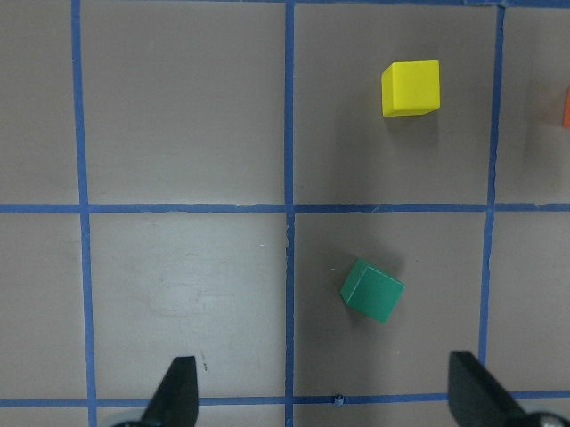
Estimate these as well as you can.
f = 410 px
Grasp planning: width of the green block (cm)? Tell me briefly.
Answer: The green block is approximately 5.9cm in width.
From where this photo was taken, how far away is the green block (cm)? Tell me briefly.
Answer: The green block sits 45.0cm from the camera.
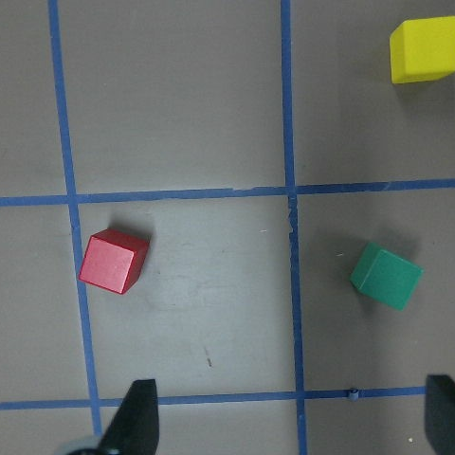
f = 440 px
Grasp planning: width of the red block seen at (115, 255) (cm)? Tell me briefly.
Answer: The red block seen at (115, 255) is approximately 5.9cm in width.
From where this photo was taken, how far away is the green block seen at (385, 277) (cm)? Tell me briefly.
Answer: The green block seen at (385, 277) sits 43.8cm from the camera.
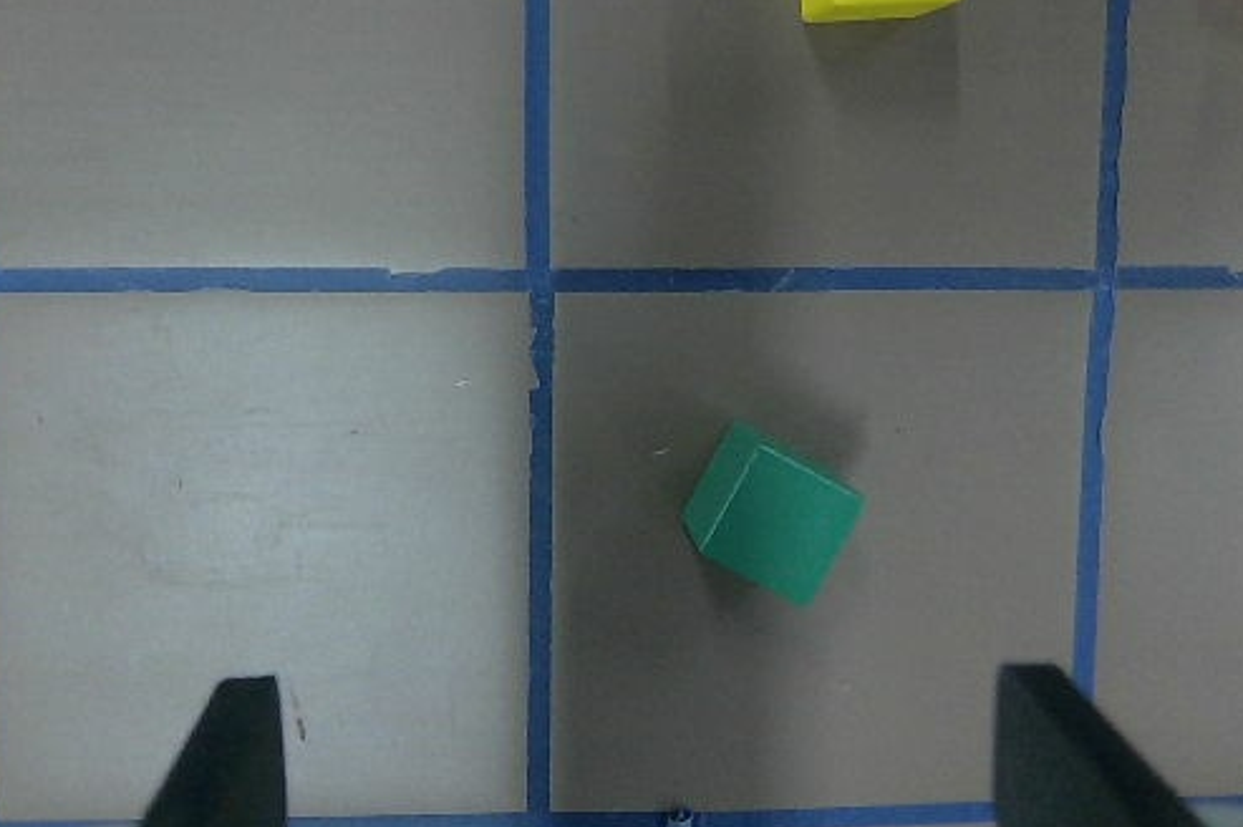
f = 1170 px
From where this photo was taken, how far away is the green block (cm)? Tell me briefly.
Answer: The green block sits 45.1cm from the camera.
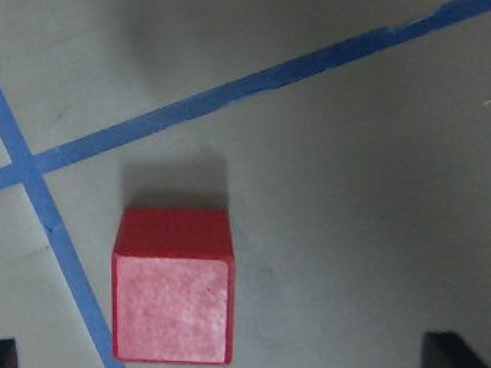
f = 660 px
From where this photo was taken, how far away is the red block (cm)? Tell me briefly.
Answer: The red block sits 26.5cm from the camera.
